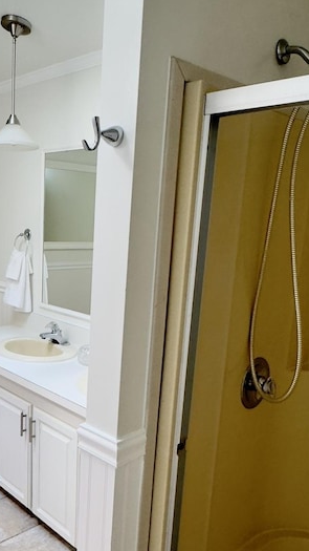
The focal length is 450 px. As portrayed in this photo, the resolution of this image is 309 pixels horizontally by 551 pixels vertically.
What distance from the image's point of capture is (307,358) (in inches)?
73.0

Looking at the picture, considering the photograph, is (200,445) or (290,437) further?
(290,437)

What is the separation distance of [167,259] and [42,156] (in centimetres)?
164

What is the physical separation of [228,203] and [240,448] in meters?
0.83

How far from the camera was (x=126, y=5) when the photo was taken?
3.34 ft

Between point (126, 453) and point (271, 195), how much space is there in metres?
0.90

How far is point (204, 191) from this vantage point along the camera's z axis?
1144 mm

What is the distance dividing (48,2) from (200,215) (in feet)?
4.46

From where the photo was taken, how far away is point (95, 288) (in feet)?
3.58

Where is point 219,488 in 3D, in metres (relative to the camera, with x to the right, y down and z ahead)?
(0.20, 0.70, 1.44)

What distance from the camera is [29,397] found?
196 centimetres

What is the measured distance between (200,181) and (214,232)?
0.16 m

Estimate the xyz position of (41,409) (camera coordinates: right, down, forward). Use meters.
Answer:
(-0.51, 0.61, 1.92)

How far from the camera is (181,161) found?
1129 millimetres

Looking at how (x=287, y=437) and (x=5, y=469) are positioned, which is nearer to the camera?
(x=287, y=437)

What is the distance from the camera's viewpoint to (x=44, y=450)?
1929mm

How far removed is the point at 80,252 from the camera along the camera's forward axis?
240 centimetres

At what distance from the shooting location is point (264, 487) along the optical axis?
1.72 meters

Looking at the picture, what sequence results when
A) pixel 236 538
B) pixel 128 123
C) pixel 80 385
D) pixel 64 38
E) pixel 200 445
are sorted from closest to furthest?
1. pixel 128 123
2. pixel 200 445
3. pixel 236 538
4. pixel 80 385
5. pixel 64 38

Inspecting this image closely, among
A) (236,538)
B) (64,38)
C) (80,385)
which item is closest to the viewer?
(236,538)

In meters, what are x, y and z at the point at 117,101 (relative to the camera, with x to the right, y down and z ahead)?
(-0.09, -0.37, 1.04)

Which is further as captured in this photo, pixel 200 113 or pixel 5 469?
pixel 5 469

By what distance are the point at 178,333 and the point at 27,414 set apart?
1.17 m
